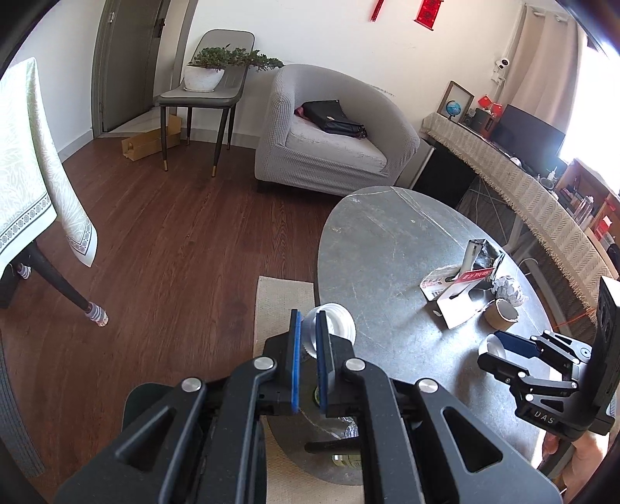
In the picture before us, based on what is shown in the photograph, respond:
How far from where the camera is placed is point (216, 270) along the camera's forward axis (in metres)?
0.782

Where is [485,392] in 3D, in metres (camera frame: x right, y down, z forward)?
(0.167, 0.127, 0.149)

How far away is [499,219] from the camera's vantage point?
3.896 feet

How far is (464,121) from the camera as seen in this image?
1.273 meters

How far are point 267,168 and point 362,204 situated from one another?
2.660 feet

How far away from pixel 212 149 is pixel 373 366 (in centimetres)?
163.5

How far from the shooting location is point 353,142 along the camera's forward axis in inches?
40.50

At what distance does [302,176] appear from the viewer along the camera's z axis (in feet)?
3.392

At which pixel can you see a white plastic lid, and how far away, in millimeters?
(337,324), 123 millimeters

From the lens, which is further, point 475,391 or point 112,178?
point 112,178

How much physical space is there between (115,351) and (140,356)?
0.295 feet

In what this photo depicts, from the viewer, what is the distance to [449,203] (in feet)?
5.091

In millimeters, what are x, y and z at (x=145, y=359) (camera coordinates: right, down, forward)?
(-448, 284, 502)

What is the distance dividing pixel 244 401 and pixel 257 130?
1.648 meters

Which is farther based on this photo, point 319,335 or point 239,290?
point 239,290

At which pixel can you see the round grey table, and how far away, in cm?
(387, 239), 25.8 cm

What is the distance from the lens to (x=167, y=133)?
4.065 ft

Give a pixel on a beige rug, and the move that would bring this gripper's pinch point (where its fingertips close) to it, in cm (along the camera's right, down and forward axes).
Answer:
(278, 311), offset (-9.4, 13.8, 61.5)

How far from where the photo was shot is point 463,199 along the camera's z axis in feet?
4.938

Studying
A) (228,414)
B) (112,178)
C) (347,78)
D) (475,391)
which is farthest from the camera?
(347,78)
